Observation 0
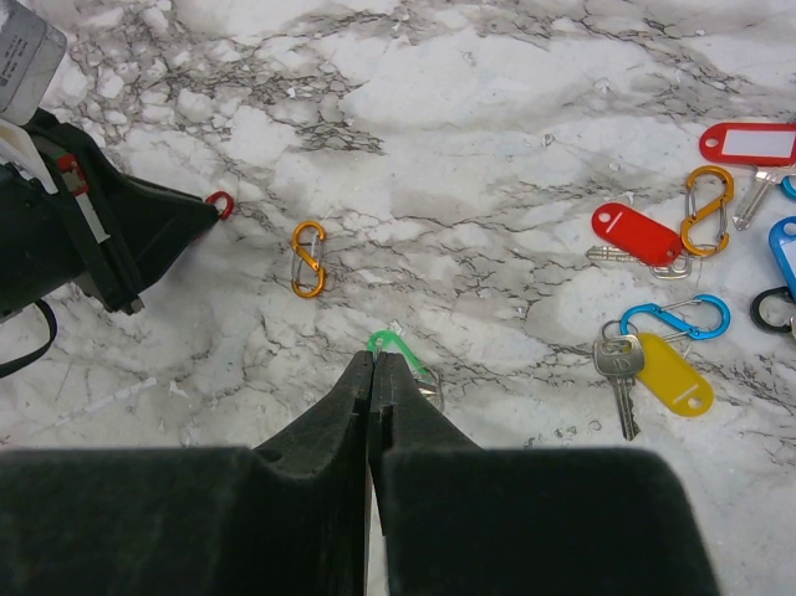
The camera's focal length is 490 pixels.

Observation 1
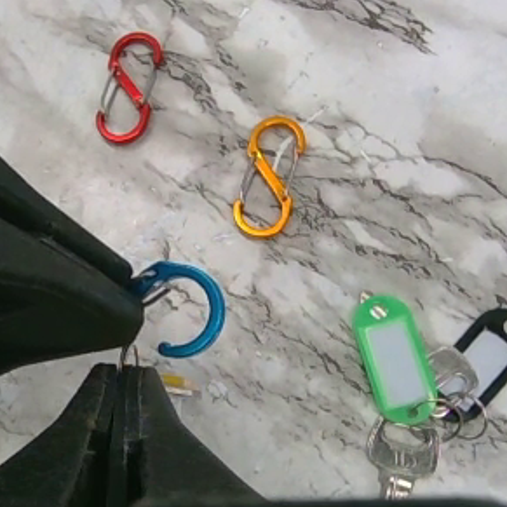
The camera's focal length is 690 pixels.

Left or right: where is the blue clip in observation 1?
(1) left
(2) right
1
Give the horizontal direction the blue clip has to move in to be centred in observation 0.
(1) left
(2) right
1
